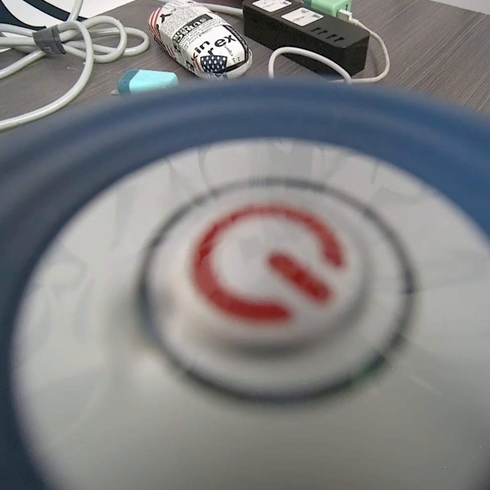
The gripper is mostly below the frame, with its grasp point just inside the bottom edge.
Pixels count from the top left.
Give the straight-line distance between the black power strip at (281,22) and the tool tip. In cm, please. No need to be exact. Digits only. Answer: 40
